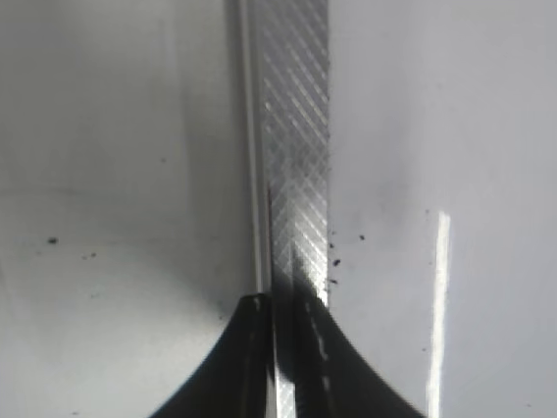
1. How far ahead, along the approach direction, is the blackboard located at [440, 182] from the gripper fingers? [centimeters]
2.4 cm
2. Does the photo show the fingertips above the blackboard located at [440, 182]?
no
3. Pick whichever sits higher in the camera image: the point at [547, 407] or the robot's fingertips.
the robot's fingertips
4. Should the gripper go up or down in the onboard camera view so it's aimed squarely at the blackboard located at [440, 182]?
up
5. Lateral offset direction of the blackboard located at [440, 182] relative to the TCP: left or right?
right
